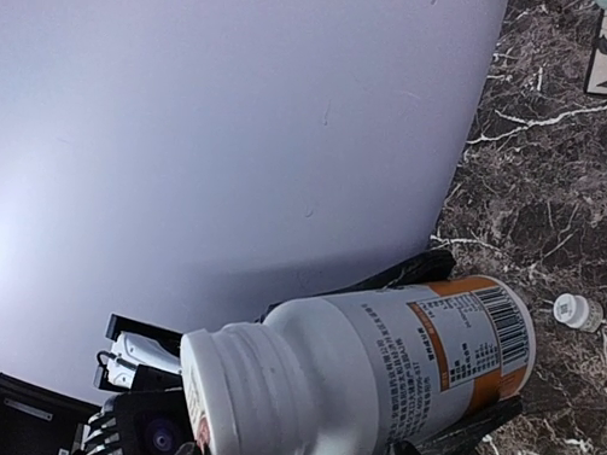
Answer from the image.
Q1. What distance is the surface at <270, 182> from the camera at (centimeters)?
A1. Roughly 61.5 cm.

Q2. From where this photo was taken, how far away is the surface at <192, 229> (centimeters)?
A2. Roughly 60.2 cm.

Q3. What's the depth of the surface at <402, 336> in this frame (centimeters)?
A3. Roughly 10.4 cm.

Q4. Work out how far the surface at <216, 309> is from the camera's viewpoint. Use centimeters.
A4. Roughly 63.0 cm.

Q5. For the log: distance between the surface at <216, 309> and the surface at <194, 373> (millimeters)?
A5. Roughly 552 mm.

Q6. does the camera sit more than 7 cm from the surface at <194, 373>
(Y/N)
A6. Y.

